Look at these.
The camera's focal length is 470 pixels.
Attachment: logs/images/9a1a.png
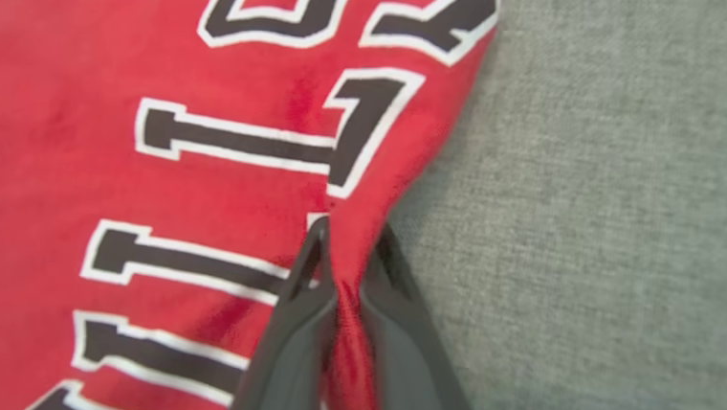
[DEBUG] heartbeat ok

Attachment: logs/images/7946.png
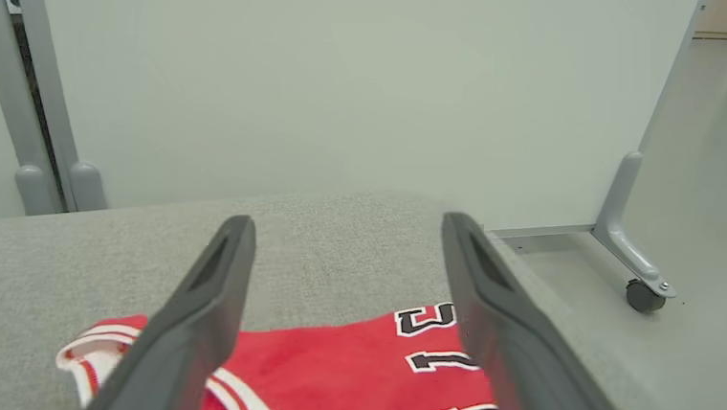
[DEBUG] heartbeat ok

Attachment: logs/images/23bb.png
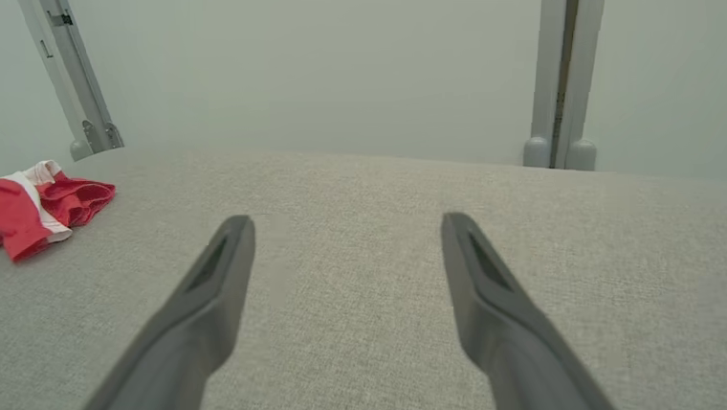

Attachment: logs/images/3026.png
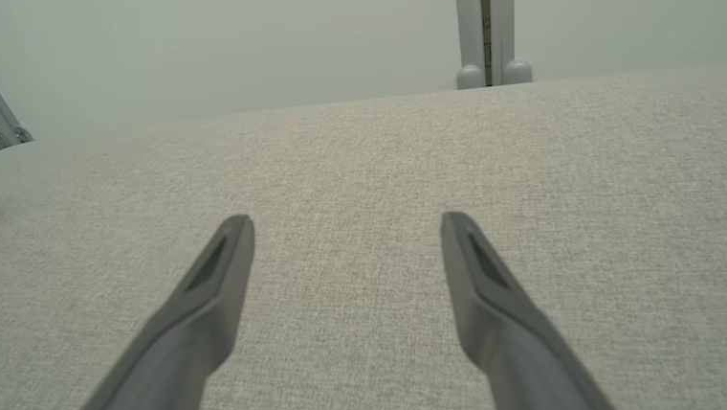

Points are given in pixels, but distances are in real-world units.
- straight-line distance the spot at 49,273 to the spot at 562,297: 295 mm
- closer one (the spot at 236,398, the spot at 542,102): the spot at 236,398
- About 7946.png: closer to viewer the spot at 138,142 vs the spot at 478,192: the spot at 138,142
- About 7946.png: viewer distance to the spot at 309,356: 221 mm
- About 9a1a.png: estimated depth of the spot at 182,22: 112 mm
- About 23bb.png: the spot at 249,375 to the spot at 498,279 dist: 223 mm
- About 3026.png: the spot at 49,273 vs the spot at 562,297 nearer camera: the spot at 562,297
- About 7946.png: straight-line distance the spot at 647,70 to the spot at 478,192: 369 mm
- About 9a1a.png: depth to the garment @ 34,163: 112 mm
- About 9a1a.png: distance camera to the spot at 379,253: 89 mm
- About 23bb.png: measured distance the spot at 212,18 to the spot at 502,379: 959 mm
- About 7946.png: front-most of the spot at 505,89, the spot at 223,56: the spot at 223,56
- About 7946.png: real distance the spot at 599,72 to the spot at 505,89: 181 mm
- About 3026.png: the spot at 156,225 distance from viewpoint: 303 mm
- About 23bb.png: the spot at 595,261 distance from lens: 331 mm
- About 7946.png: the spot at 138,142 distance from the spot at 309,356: 568 mm
